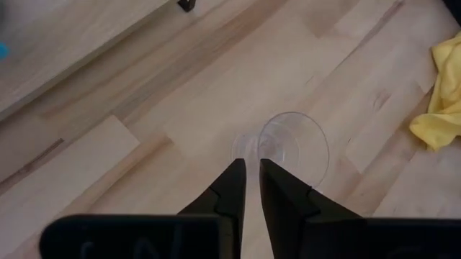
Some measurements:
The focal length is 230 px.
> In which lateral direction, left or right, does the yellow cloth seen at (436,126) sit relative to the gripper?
Right
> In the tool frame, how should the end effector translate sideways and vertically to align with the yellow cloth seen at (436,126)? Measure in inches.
Right 11.5 inches, then down 2.1 inches
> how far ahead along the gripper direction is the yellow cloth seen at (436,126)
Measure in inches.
9.1 inches
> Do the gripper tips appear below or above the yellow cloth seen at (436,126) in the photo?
Below
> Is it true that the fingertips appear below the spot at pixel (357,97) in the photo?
Yes
